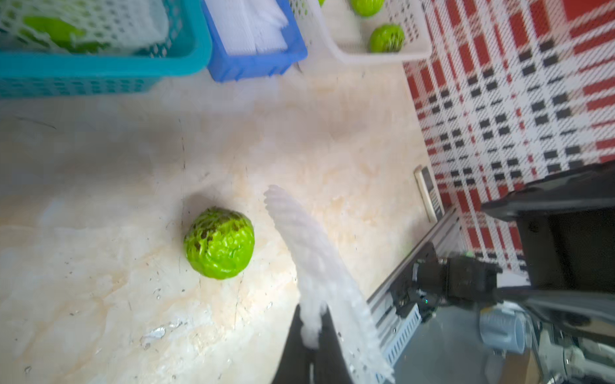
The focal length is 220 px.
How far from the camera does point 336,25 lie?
453 mm

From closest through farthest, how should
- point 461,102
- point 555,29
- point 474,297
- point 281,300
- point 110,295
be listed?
point 110,295
point 281,300
point 474,297
point 555,29
point 461,102

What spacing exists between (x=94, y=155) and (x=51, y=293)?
0.117 metres

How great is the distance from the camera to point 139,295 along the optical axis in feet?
0.732

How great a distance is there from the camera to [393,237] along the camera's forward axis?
1.579 feet

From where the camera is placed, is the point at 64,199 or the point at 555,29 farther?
the point at 555,29

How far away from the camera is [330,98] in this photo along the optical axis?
1.381ft

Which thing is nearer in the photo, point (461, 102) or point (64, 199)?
point (64, 199)

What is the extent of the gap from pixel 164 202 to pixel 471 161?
28.68 inches

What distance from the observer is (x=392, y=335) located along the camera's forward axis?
428mm

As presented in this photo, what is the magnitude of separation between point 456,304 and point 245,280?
38.0cm

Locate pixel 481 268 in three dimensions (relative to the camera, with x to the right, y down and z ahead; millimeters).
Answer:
(314, 129, 398)

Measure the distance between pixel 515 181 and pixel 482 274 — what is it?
32.2 cm

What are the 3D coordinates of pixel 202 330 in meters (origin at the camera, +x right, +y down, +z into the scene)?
(-0.117, 0.145, 0.251)

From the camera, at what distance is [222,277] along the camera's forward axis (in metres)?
0.227

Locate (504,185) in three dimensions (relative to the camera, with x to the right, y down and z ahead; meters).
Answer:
(0.523, -0.015, 0.581)

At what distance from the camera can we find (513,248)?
611 millimetres

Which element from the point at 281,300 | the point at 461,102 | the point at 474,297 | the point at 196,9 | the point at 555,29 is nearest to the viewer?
the point at 196,9

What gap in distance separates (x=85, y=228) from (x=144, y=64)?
0.154m

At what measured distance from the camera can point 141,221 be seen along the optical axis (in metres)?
0.232

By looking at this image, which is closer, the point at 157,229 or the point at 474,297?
the point at 157,229

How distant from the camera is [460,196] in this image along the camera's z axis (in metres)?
0.666

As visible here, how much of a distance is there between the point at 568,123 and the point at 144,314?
0.807 metres
